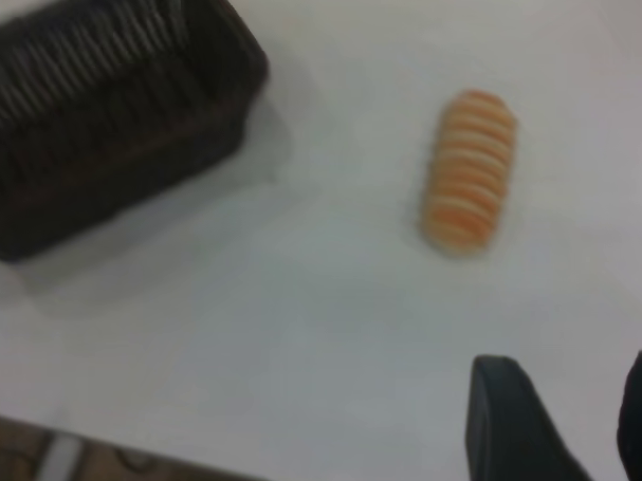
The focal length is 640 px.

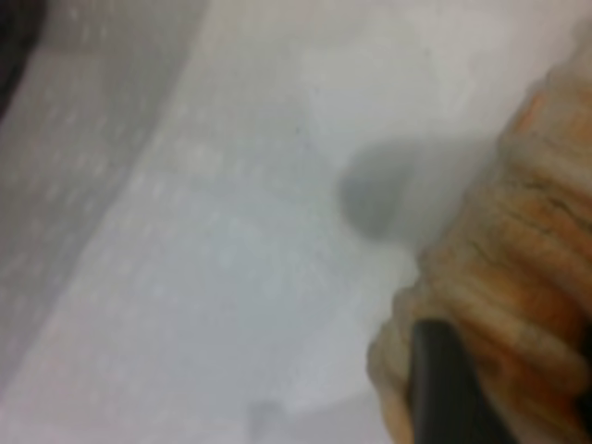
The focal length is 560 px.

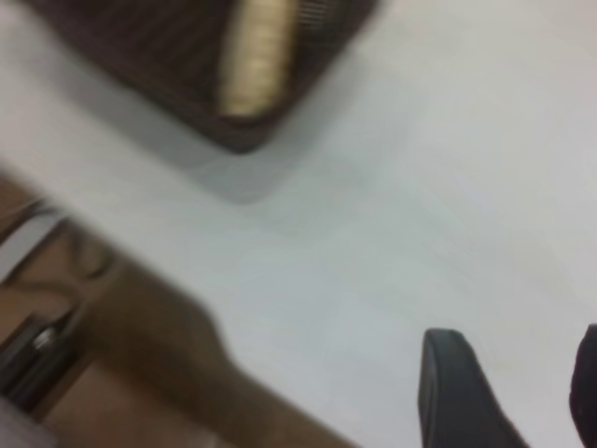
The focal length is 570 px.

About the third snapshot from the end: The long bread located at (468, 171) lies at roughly 19.1in from the camera.
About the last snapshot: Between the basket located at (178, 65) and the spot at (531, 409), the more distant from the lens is the basket located at (178, 65).
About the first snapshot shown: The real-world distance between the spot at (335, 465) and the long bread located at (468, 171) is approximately 9.1in.
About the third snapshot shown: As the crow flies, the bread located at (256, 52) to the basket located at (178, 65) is 3.9in.
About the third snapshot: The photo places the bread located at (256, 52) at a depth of 17.6in.
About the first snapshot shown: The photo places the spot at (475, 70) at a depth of 23.4in.
